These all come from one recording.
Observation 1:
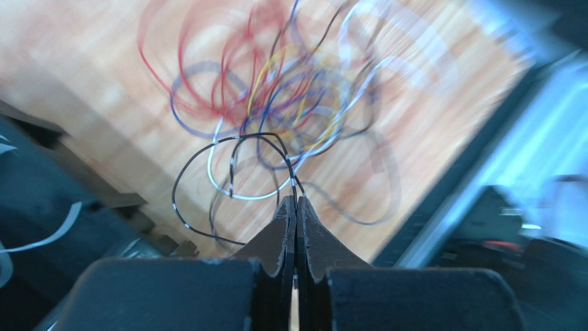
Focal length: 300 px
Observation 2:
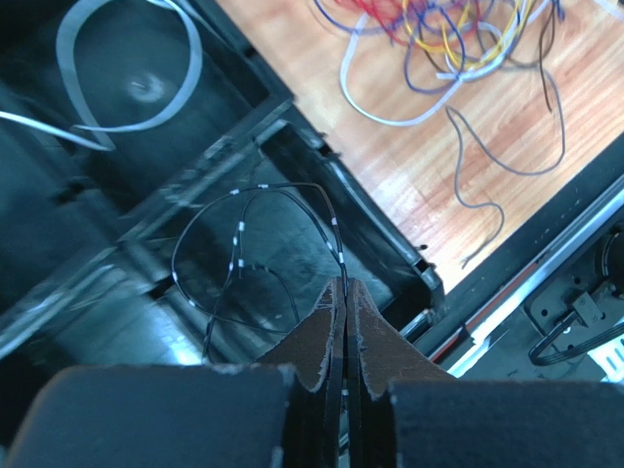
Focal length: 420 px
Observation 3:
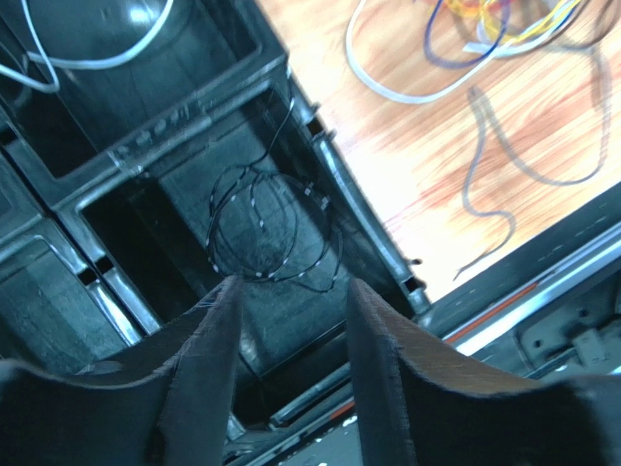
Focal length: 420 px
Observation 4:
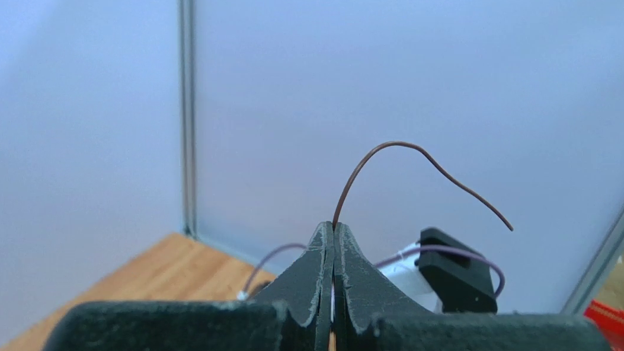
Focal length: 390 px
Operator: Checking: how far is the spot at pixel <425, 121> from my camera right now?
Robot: Relative to the camera, the spot at pixel <425, 121> sits at a depth of 791 mm.
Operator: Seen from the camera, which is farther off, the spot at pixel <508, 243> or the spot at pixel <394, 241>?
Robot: For the spot at pixel <508, 243> versus the spot at pixel <394, 241>, the deeper object is the spot at pixel <394, 241>.
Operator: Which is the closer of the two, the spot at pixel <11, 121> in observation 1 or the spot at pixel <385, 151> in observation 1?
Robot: Between the spot at pixel <385, 151> in observation 1 and the spot at pixel <11, 121> in observation 1, the nearer to the camera turns out to be the spot at pixel <11, 121> in observation 1.
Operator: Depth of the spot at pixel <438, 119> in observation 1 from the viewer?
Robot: The z-distance from the camera to the spot at pixel <438, 119> in observation 1 is 335 mm.
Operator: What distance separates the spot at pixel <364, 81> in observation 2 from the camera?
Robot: The depth at the spot at pixel <364, 81> in observation 2 is 320 mm.
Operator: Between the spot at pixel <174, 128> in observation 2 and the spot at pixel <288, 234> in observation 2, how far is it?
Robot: The straight-line distance between the spot at pixel <288, 234> in observation 2 and the spot at pixel <174, 128> in observation 2 is 108 mm.
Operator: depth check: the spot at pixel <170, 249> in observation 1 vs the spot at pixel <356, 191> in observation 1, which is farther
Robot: Between the spot at pixel <170, 249> in observation 1 and the spot at pixel <356, 191> in observation 1, the object deeper in the scene is the spot at pixel <356, 191> in observation 1.
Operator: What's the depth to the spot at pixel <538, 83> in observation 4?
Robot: From where the picture was taken, the spot at pixel <538, 83> in observation 4 is about 674 mm away.
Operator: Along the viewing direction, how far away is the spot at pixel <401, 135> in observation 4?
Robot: The picture puts the spot at pixel <401, 135> in observation 4 at a depth of 824 mm.
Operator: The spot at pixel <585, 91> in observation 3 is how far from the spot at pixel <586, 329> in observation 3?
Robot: Measured in 3D, the distance from the spot at pixel <586, 329> in observation 3 to the spot at pixel <585, 91> in observation 3 is 170 mm.
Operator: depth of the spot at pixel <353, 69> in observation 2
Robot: The estimated depth of the spot at pixel <353, 69> in observation 2 from the camera is 319 mm.
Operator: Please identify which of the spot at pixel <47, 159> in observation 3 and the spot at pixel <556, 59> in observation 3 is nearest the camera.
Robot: Of the two, the spot at pixel <47, 159> in observation 3 and the spot at pixel <556, 59> in observation 3, the one nearest the camera is the spot at pixel <47, 159> in observation 3.
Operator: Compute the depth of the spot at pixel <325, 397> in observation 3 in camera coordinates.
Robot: The camera is separated from the spot at pixel <325, 397> in observation 3 by 245 mm.
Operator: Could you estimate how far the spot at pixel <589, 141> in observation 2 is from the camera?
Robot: In camera coordinates, the spot at pixel <589, 141> in observation 2 has a depth of 342 mm.
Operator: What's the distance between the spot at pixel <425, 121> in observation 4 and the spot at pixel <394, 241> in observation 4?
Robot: Straight-line distance, the spot at pixel <425, 121> in observation 4 to the spot at pixel <394, 241> in observation 4: 308 mm.
